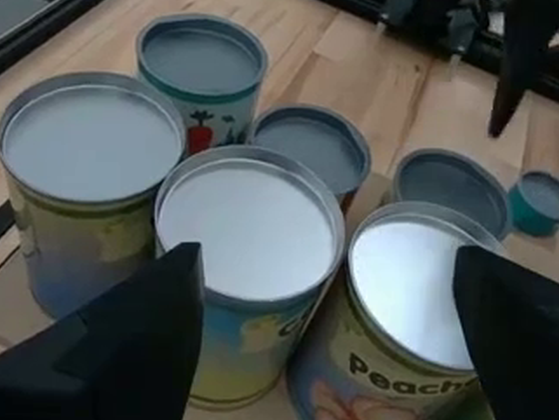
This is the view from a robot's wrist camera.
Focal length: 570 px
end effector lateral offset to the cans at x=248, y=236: 23mm to the left
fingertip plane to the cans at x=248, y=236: 67mm
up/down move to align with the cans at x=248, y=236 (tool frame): 24mm down
